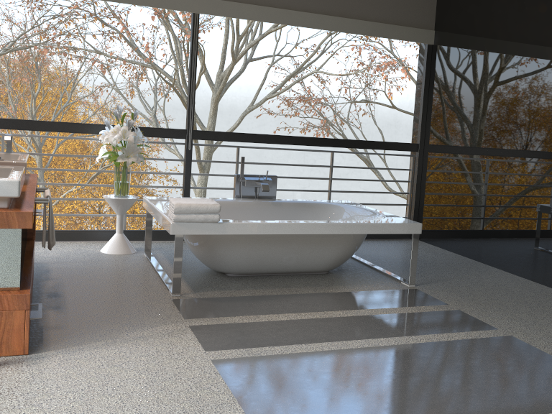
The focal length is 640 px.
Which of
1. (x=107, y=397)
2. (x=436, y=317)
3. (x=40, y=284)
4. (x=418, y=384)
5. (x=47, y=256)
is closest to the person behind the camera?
(x=107, y=397)

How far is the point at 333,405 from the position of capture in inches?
111

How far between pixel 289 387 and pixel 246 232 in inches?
64.5

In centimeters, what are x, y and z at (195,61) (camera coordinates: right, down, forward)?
(-77, -138, 605)

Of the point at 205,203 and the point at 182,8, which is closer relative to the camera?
the point at 205,203

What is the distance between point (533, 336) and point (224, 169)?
462 cm

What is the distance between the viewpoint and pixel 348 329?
3864mm

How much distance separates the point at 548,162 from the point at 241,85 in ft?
13.1

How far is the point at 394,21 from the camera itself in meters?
6.67

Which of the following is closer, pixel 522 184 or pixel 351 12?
pixel 522 184

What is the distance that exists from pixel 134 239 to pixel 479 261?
3.32 metres

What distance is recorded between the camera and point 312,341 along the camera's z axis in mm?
3617

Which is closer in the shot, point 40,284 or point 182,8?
point 40,284

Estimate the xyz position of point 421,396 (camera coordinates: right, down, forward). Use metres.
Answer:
(0.67, 0.88, 2.96)

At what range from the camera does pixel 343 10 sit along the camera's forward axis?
6463mm

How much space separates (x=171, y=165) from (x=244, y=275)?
298cm

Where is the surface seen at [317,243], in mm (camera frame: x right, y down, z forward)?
(320, 279, 4927)

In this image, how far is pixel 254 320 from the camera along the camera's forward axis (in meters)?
3.95

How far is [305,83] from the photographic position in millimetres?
8189

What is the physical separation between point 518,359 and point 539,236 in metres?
2.12

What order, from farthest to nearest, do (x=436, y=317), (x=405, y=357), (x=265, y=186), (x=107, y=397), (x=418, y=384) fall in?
(x=265, y=186), (x=436, y=317), (x=405, y=357), (x=418, y=384), (x=107, y=397)

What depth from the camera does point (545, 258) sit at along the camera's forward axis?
5271 millimetres

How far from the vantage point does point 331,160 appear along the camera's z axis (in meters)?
10.2
